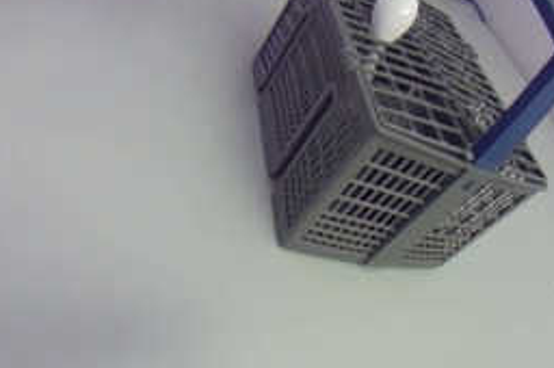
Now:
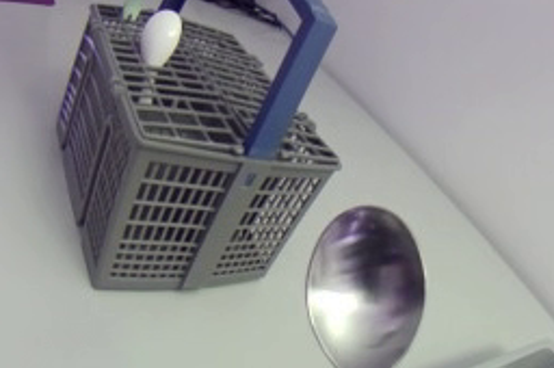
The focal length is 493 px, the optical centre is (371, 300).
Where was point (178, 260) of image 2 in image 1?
[371, 239]
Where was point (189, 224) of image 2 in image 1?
[395, 210]
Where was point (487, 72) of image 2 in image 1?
out of view
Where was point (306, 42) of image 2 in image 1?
out of view
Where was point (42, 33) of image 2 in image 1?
out of view
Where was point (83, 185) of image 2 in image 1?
[284, 138]
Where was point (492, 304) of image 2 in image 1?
out of view
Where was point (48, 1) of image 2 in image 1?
out of view
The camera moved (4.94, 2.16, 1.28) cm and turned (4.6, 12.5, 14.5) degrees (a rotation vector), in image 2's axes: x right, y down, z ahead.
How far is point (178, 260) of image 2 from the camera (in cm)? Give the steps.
Same point in image 1: (371, 239)
Lens distortion: too large to triangulate
Estimated depth ≈ 30.4 cm
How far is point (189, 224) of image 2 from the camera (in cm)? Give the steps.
Same point in image 1: (395, 210)
Lens distortion: too large to triangulate
Estimated depth ≈ 28.2 cm
